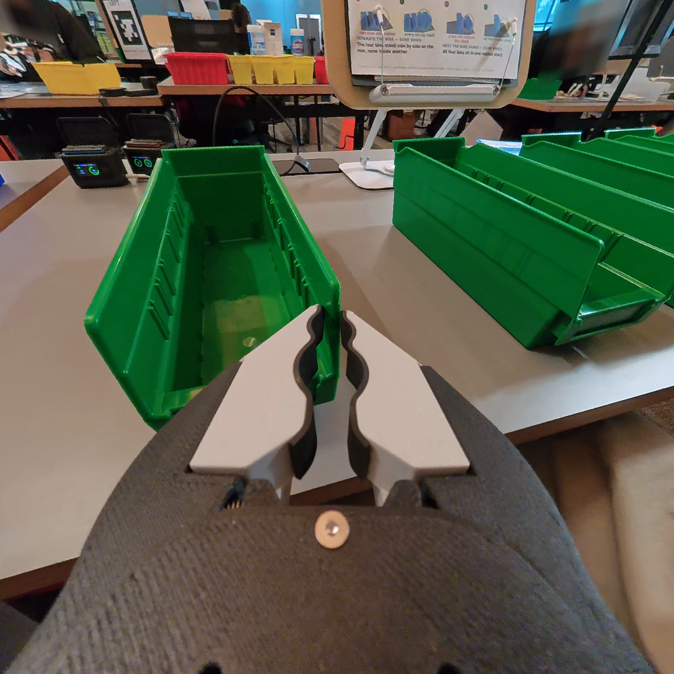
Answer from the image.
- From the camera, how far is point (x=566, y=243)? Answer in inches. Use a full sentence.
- The distance between the lens and point (x=566, y=243) is 7.4 inches.
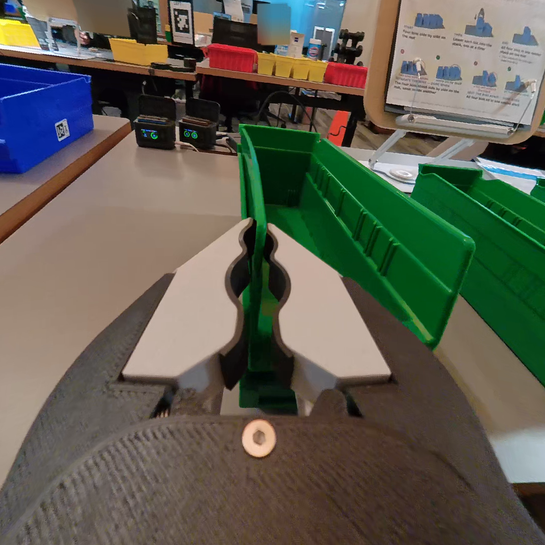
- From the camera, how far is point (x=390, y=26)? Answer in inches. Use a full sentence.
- The distance between the lens and point (x=390, y=26) is 16.8 inches.
